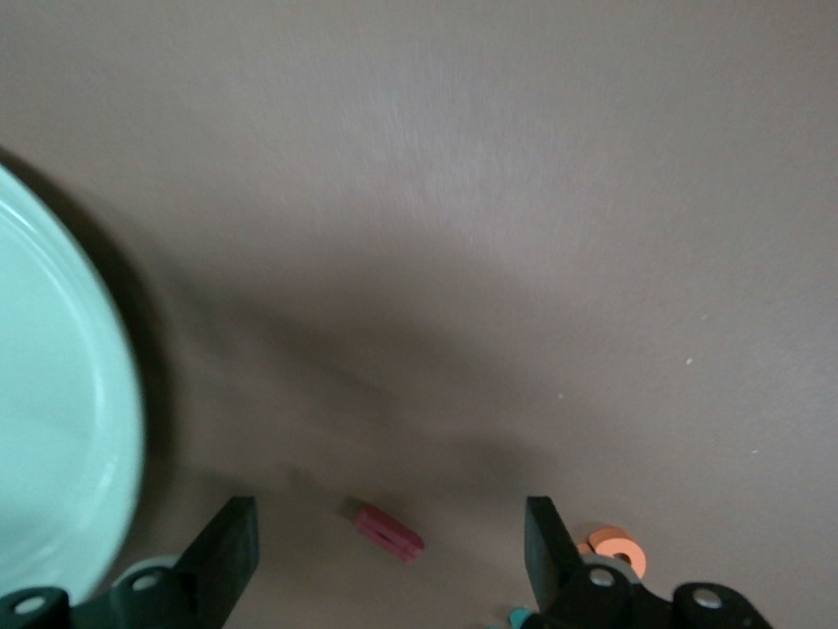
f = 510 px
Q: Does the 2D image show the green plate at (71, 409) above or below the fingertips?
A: Above.
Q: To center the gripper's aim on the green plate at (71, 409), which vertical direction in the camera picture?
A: Up.
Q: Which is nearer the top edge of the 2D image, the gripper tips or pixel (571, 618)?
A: The gripper tips.
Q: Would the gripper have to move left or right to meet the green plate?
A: Left.
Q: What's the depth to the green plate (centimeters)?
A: 17.4 cm.
